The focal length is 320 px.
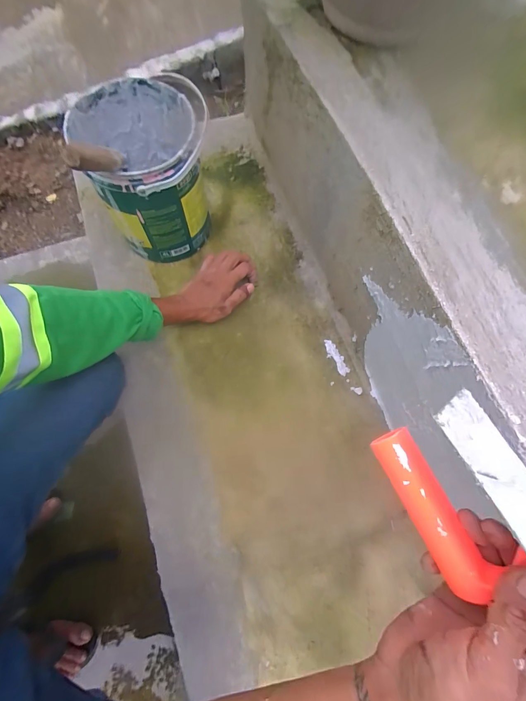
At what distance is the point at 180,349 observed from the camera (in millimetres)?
549

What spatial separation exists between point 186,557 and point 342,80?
0.672 m

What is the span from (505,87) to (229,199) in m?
0.446

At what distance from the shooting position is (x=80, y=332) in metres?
0.374

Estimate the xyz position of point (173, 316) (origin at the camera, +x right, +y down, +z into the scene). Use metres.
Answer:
(-0.140, -0.053, 0.503)

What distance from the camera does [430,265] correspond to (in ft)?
1.078

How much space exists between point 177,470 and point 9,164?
163.8cm

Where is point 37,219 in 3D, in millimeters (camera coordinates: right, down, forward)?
(-938, -543, 1347)

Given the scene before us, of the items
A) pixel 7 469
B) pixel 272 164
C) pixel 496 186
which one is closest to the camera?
pixel 496 186

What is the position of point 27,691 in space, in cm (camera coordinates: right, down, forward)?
(-28.0, 40.7, 39.0)

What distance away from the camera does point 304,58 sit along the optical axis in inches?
16.94

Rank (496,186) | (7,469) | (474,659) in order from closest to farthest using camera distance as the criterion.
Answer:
(474,659), (496,186), (7,469)

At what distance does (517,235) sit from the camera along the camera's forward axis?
0.344 meters

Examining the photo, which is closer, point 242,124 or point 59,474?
point 59,474

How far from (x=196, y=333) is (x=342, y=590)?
444 millimetres

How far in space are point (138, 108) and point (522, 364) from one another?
1.982ft

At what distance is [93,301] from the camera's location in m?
0.385

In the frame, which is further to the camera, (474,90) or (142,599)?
(142,599)

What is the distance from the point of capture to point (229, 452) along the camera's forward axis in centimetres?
49.8

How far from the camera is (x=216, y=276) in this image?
1.800 ft

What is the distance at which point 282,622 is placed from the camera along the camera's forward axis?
1.438 feet

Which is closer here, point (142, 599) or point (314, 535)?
point (314, 535)

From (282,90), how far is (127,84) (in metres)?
0.228
